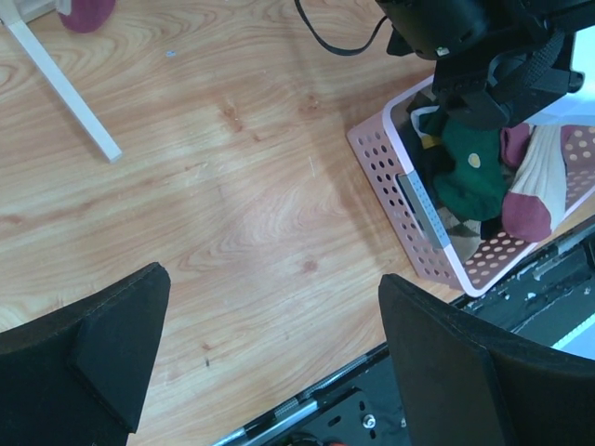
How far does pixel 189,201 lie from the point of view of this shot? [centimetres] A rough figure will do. 37cm
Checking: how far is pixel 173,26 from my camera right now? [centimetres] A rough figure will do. 37cm
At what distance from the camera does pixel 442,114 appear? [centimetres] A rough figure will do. 39cm
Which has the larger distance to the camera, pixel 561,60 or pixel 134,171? pixel 134,171
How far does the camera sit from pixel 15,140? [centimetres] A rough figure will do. 31cm
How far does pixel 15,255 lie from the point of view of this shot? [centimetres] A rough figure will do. 31cm
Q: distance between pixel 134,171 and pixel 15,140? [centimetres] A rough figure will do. 10cm
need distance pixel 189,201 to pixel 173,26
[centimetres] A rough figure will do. 16cm
